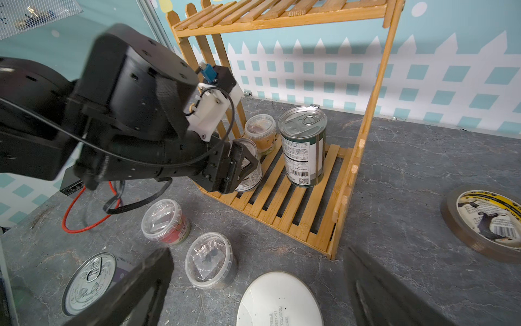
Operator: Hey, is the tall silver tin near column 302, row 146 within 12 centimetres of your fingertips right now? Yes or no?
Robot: No
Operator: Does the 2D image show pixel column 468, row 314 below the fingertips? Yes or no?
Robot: Yes
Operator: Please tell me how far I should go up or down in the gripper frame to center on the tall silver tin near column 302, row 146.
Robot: Down 2.5 centimetres
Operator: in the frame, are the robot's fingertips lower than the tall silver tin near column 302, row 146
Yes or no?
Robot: Yes
